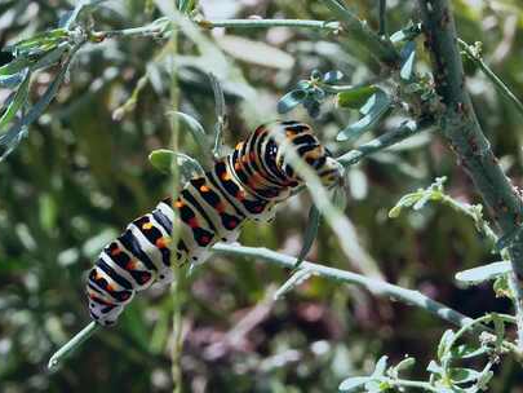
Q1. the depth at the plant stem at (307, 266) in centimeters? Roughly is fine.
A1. 27 cm

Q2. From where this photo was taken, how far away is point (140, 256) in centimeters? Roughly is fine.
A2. 25 cm

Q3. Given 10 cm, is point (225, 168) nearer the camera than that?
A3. no

